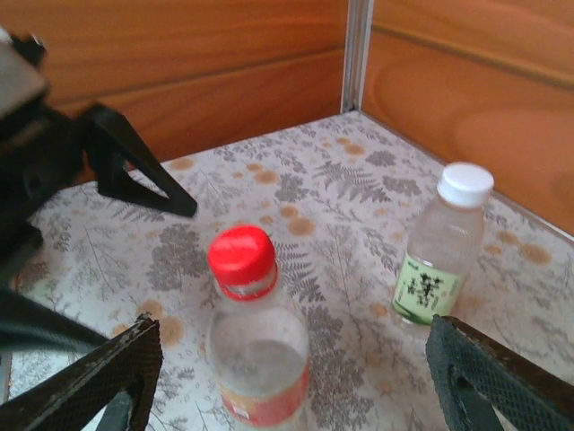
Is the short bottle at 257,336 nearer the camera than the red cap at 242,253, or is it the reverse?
Comparing the short bottle at 257,336 with the red cap at 242,253, the nearer to the camera is the red cap.
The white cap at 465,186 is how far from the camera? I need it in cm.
The range from the camera to the white cap at 465,186 is 27 cm.
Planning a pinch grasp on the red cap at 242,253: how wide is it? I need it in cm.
Side to side, the width of the red cap at 242,253 is about 3 cm.
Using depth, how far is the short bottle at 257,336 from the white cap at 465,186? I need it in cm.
From the short bottle at 257,336 to the white cap at 465,186 it is 20 cm.
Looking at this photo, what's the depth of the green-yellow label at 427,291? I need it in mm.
The green-yellow label at 427,291 has a depth from the camera of 335 mm.
